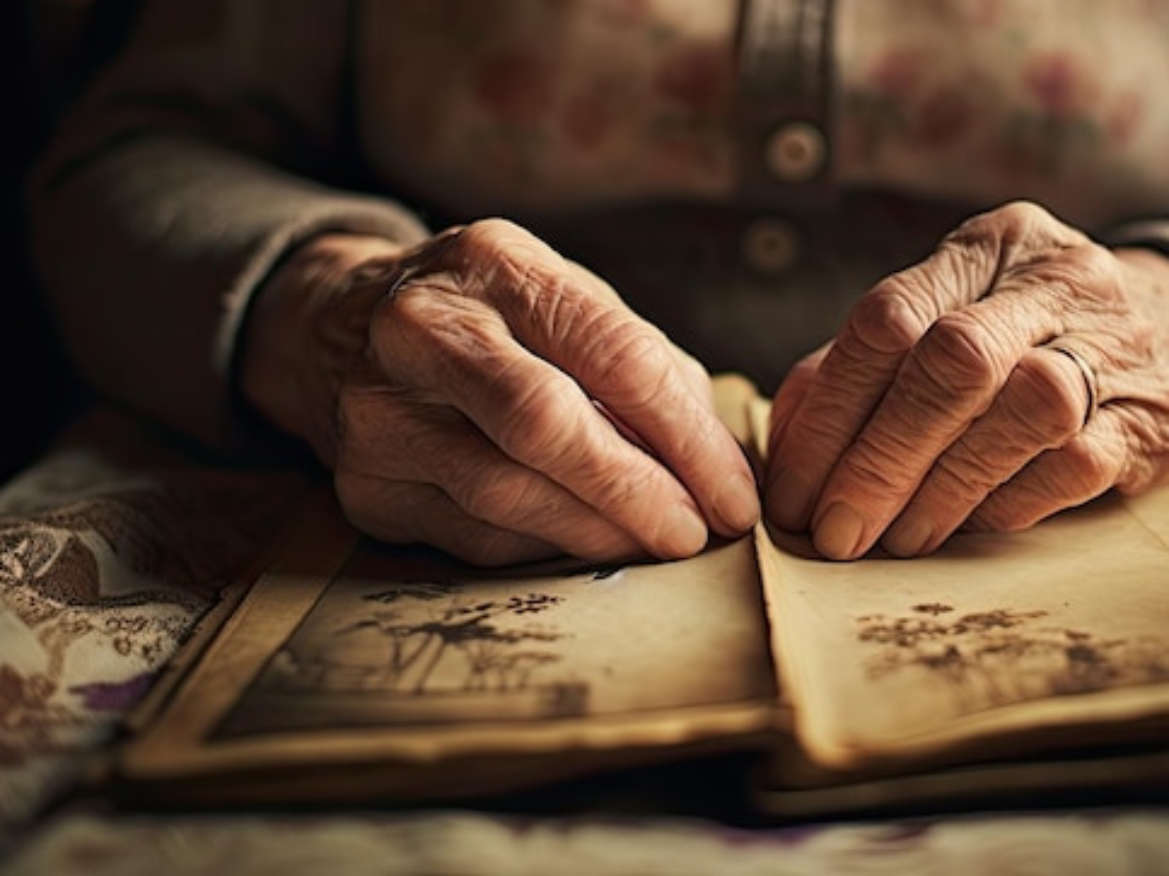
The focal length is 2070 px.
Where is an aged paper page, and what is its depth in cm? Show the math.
Location: (469, 664)
Edge pixels: (184, 684), (764, 640)
Size in the image = √((764 − 184)² + (684 − 640)²) = 582 px
True size ≈ 15.0 cm
Distance = focal length × true size / size in the image = 2070 × 15.0 / 582 = 53.4 cm
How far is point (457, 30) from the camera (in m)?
0.753
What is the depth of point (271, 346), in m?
0.698
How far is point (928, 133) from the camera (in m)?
0.753
